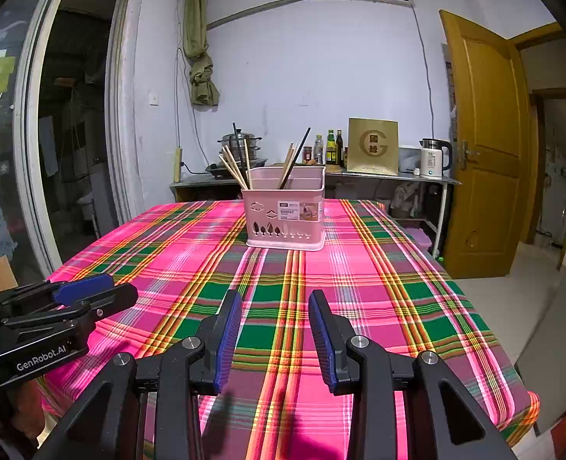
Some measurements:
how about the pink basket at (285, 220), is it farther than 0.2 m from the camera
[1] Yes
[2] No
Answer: 1
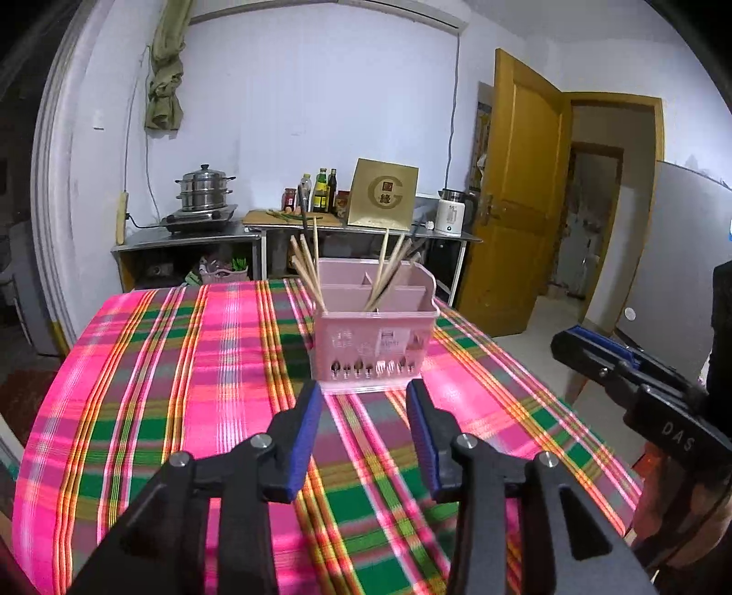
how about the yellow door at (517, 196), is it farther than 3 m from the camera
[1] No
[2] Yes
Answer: 1
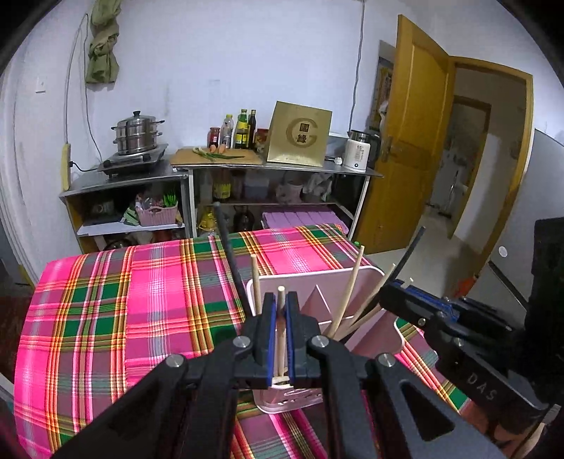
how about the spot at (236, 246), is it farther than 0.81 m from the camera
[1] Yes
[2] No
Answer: 2
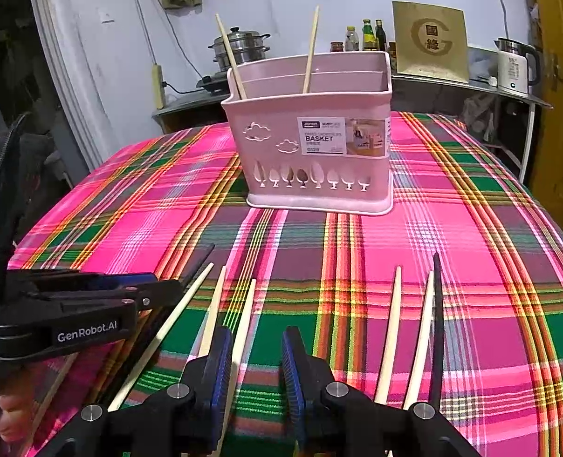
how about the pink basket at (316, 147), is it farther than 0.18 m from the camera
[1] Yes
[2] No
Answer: 1
